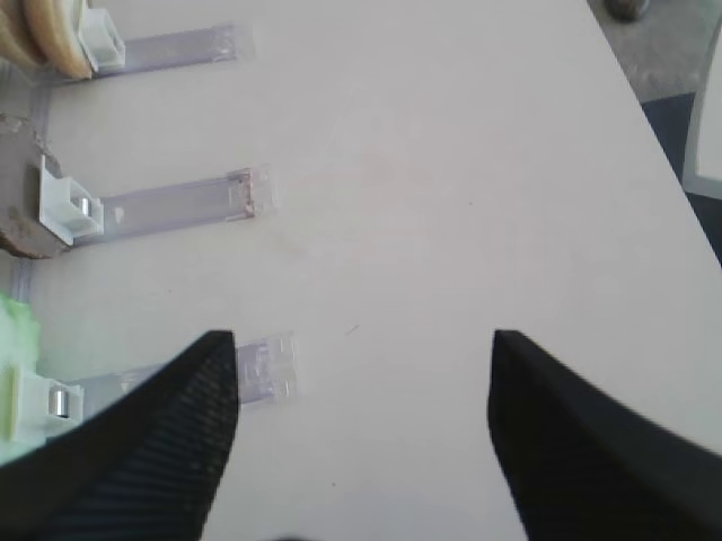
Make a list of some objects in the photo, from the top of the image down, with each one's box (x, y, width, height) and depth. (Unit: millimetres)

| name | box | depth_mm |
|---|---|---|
| beige round object | [24, 0, 69, 79] | 370 |
| beige round object | [0, 0, 45, 69] | 375 |
| white plastic clip | [78, 0, 47, 72] | 422 |
| white plastic clip | [39, 156, 65, 90] | 341 |
| light green object | [0, 293, 39, 171] | 295 |
| white plastic clip | [9, 366, 76, 80] | 284 |

